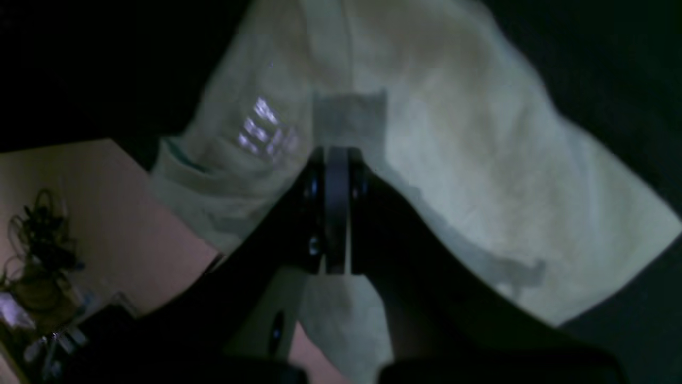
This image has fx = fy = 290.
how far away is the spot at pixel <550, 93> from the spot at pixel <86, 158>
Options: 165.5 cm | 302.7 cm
165.5 cm
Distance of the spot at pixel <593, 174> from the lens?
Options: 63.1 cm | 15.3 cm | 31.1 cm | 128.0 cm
15.3 cm
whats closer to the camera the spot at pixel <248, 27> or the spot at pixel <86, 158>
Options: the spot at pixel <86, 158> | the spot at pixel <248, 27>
the spot at pixel <248, 27>
